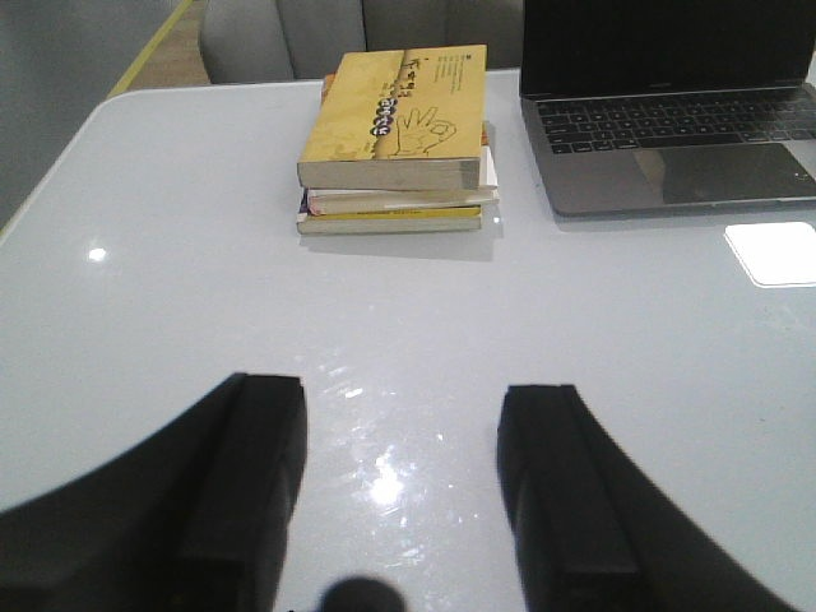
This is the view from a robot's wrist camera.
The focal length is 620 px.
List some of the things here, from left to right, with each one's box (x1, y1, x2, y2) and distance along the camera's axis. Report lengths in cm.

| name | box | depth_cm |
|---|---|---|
| gray chair | [200, 0, 523, 83] | 87.0 |
| yellow book | [297, 45, 486, 190] | 52.8 |
| yellow book | [297, 196, 482, 235] | 50.8 |
| gray laptop | [520, 0, 816, 215] | 64.0 |

